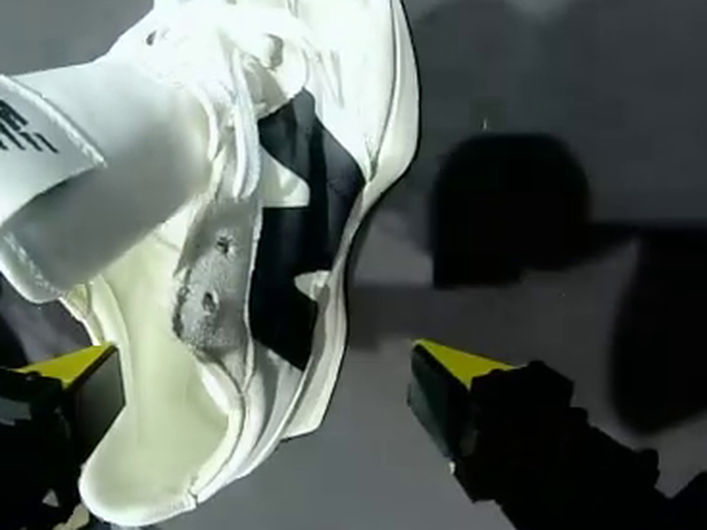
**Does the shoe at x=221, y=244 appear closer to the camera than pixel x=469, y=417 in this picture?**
No.

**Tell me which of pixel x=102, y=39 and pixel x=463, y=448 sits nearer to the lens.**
That would be pixel x=463, y=448.

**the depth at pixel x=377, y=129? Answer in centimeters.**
Somewhere near 15 cm.

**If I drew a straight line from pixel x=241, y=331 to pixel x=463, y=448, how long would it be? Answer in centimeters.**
Roughly 7 cm.

